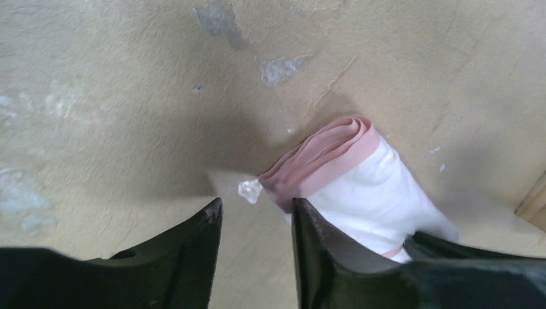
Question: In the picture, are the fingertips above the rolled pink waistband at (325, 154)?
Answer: No.

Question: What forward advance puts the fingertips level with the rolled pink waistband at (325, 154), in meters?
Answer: 0.025 m or so.

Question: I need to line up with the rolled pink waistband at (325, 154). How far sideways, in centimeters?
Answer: Just about 3.5 cm right.

